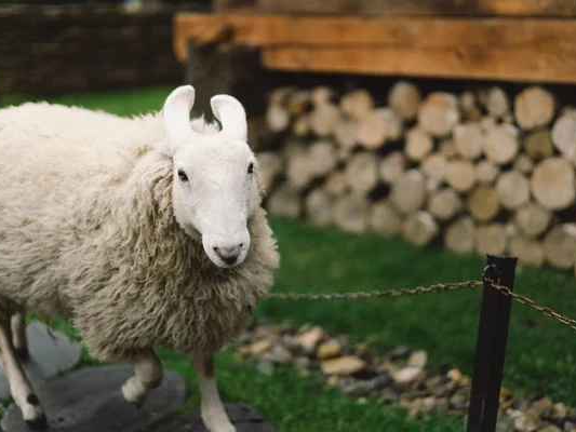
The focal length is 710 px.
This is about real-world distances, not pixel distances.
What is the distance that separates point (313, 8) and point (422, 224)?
6.50ft

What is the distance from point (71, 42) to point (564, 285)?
8964 mm

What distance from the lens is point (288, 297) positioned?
3.62 m

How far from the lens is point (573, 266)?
426cm

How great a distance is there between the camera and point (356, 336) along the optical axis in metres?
4.14

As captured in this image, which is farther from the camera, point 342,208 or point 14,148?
point 342,208

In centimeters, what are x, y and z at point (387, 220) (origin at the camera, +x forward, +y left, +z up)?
(537, -76, -4)

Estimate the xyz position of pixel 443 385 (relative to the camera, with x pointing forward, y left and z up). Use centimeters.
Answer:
(354, -78, -85)

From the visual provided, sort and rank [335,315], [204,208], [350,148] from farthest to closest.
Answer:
[350,148] > [335,315] > [204,208]

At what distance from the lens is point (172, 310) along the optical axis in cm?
257

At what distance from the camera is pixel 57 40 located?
1071 centimetres

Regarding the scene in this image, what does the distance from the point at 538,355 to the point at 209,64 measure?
3708mm

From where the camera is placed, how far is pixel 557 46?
13.7ft

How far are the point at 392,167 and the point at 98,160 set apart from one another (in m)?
2.98

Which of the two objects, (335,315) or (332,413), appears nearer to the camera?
(332,413)

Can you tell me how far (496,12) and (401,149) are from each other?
132 cm

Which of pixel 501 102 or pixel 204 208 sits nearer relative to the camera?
pixel 204 208

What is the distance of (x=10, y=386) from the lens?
3.11 metres

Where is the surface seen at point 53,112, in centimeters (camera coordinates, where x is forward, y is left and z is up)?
(307, 102, 45)

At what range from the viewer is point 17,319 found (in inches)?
137

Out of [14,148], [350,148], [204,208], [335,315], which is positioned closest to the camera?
[204,208]

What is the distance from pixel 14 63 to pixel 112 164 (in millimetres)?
8499

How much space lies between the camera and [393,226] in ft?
17.5
